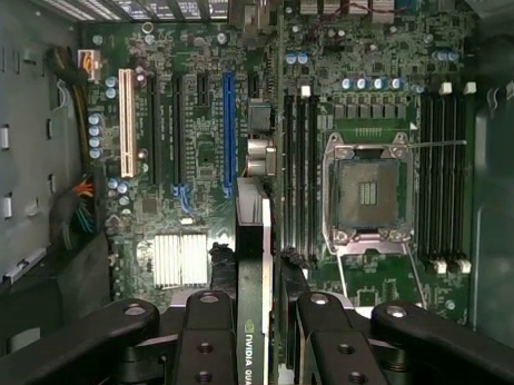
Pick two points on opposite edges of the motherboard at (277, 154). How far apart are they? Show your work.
Physical span ≈ 31.7 cm
Edge pixels: (89, 153), (472, 157)
Apparent span = √((472 - 89)² + (157 - 153)²) = 383 px
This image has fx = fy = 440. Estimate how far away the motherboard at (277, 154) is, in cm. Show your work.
Distance = focal length · physical span / apparent span = 440 · 31.7 / 383 = 36.4 cm
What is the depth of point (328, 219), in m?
0.366
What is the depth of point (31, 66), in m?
0.274
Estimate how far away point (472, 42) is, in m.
0.361
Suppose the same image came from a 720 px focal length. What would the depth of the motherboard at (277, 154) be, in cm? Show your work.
Distance = focal length · physical span / apparent span = 720 · 31.7 / 383 = 59.6 cm
